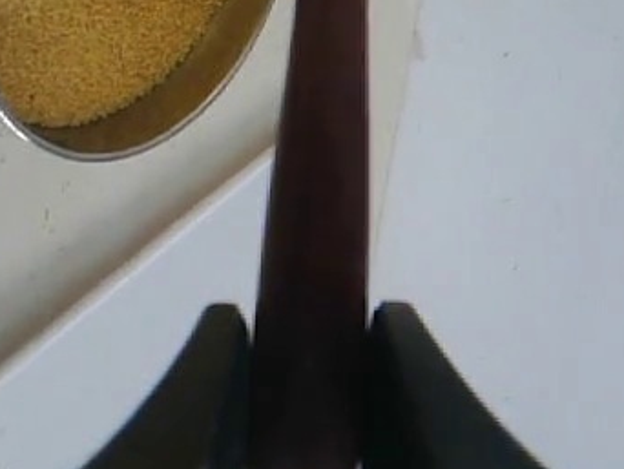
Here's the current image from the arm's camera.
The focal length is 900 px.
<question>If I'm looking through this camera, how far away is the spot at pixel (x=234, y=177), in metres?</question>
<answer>about 0.466 metres</answer>
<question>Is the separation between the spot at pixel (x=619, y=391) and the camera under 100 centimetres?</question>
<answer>yes</answer>
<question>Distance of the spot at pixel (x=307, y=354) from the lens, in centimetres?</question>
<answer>about 10.9 centimetres</answer>
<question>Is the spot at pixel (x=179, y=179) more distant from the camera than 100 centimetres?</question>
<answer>no</answer>
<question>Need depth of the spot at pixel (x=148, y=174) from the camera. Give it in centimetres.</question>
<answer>about 41.1 centimetres</answer>
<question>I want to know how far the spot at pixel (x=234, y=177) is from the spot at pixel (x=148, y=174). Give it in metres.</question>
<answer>about 0.064 metres</answer>
